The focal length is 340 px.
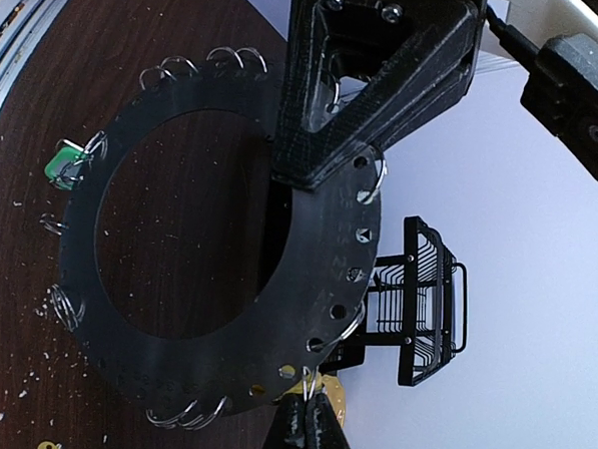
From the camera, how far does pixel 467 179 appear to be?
26.77 inches

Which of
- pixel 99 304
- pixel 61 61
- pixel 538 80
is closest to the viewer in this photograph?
pixel 538 80

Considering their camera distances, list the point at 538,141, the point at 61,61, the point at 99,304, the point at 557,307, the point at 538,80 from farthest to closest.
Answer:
the point at 538,141, the point at 557,307, the point at 61,61, the point at 99,304, the point at 538,80

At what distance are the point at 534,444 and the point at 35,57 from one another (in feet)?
3.060

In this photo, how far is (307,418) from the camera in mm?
75

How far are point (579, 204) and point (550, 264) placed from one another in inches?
5.54

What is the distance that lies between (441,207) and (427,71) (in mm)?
665

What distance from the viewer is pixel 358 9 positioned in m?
0.095

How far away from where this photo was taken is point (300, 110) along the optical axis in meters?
0.100

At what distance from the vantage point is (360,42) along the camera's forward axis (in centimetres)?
10.9

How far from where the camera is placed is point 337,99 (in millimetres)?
113

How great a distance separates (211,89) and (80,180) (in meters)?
0.075

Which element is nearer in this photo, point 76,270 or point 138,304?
point 76,270

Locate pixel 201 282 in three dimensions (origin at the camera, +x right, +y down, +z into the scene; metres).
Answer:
(-0.125, 0.074, 0.423)

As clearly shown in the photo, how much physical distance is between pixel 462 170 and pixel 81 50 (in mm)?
731

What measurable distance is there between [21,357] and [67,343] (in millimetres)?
51

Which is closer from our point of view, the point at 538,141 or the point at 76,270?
the point at 76,270

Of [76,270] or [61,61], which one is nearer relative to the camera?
[76,270]

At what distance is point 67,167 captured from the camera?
139 millimetres

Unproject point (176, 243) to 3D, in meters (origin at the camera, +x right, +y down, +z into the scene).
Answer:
(-0.149, 0.023, 0.398)

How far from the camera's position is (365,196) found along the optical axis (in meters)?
0.098

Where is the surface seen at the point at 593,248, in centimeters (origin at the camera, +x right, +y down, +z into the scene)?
(57.0, 4.6, 48.6)

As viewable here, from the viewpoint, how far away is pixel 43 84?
0.259 metres
